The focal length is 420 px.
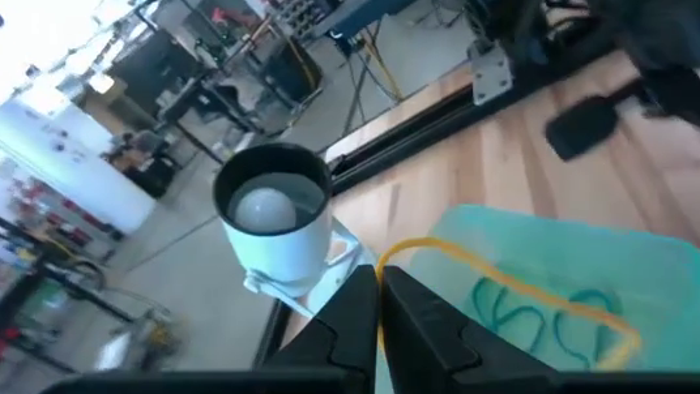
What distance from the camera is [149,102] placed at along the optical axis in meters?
3.789

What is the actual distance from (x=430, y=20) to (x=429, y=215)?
3254 mm

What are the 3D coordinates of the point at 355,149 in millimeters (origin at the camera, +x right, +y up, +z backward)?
(9, 80, -720)

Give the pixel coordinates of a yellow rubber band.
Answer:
(513, 282)

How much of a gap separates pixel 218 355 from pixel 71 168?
3369 mm

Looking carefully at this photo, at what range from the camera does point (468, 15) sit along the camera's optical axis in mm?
466

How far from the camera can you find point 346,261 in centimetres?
49.7

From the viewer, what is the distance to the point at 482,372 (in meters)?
0.056

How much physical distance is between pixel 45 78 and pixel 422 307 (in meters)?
5.278

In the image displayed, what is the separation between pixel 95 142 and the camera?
453.1 centimetres

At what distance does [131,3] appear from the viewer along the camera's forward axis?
4210mm

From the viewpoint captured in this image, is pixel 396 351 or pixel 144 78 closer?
pixel 396 351

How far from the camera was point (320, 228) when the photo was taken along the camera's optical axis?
0.389m

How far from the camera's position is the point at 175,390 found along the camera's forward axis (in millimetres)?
34

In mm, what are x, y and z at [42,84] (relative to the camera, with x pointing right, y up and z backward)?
(-3109, 1141, -4196)

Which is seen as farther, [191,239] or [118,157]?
[118,157]

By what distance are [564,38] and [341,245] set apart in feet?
1.189
